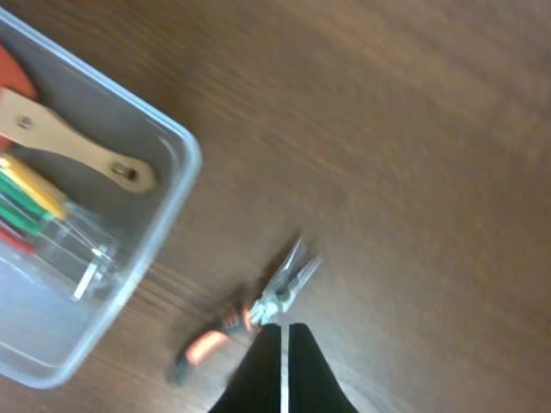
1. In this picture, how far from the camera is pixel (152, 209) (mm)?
approx. 313 millimeters
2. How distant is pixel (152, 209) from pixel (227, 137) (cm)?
approx. 8.8 centimeters
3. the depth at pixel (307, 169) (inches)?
approx. 12.7 inches
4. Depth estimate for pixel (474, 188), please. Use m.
approx. 0.335 meters
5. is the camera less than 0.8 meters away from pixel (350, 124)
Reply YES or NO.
YES
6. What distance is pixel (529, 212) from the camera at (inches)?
approx. 13.4 inches
